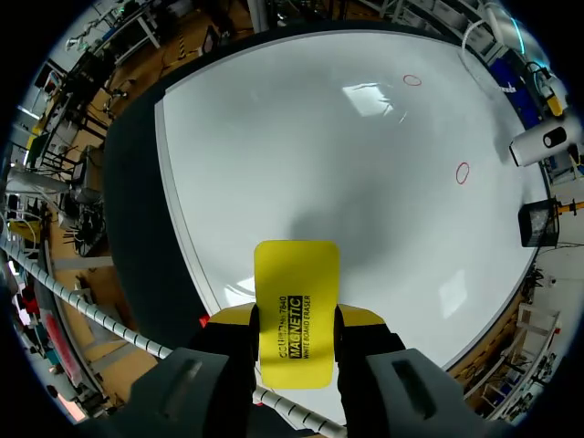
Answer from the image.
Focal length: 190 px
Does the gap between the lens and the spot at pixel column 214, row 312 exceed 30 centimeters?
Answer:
no
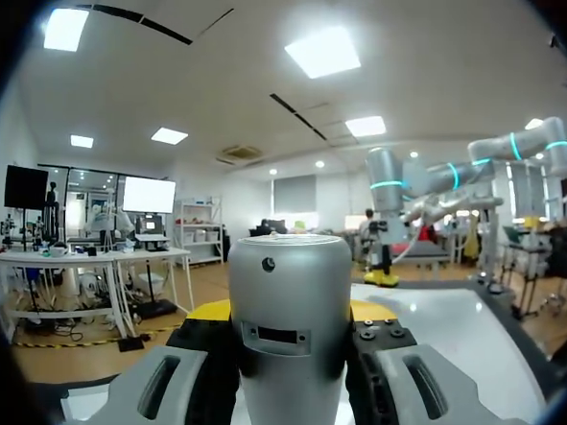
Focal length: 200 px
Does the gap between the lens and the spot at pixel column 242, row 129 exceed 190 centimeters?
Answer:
yes
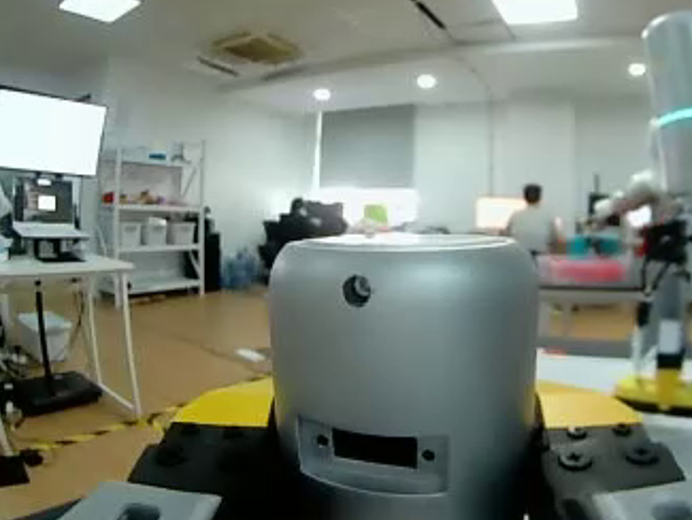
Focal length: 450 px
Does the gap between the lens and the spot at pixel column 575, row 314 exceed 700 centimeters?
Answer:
no
